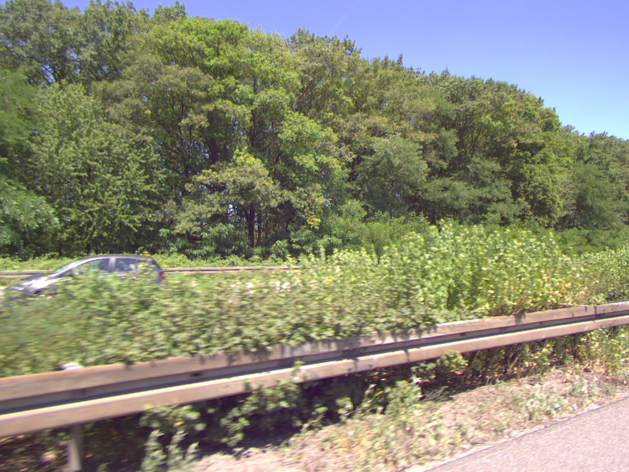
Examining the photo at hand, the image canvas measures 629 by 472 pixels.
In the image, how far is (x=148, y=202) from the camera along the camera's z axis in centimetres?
3107

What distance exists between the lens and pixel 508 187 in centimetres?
5137

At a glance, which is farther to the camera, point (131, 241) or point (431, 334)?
point (131, 241)

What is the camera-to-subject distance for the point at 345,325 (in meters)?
3.27

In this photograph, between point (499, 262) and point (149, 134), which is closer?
point (499, 262)

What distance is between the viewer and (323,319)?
3.23 m

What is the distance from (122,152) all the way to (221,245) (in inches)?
344

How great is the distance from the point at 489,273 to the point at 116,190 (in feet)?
83.6

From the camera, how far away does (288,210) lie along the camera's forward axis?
34425mm

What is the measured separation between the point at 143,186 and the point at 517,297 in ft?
83.0

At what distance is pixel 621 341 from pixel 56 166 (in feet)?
89.5

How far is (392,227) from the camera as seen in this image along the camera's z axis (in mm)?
35490

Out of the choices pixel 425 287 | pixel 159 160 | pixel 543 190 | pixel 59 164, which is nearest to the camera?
pixel 425 287

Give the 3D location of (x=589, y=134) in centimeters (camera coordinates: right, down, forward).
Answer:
(4436, -1583, 7287)

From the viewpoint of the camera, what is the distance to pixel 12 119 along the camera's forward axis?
888 inches

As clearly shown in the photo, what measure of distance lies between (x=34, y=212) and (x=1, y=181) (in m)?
2.18

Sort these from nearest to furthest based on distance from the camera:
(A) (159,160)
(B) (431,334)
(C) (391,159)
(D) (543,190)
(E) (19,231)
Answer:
1. (B) (431,334)
2. (E) (19,231)
3. (A) (159,160)
4. (C) (391,159)
5. (D) (543,190)

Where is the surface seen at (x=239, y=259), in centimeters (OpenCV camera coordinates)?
(-505, 154, 2805)

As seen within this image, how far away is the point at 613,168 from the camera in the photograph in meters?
71.2

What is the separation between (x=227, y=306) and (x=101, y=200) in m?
29.7

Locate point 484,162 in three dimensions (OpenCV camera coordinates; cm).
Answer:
(1892, -796, 4926)

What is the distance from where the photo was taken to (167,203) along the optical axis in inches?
1167

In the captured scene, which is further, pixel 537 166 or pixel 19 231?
pixel 537 166
